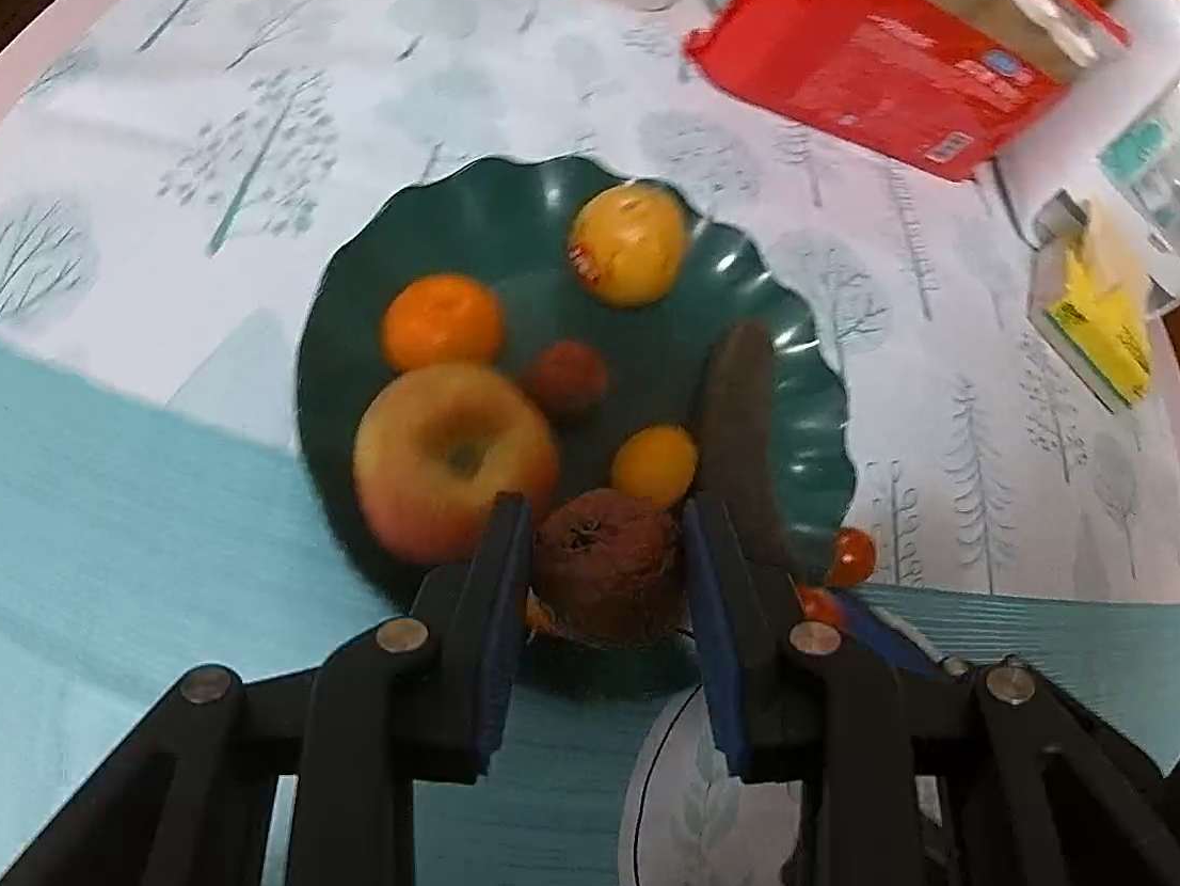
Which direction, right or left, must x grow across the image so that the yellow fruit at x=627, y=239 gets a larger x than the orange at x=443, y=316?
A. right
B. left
A.
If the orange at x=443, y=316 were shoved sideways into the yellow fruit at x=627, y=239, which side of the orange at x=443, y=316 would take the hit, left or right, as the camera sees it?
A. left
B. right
B.
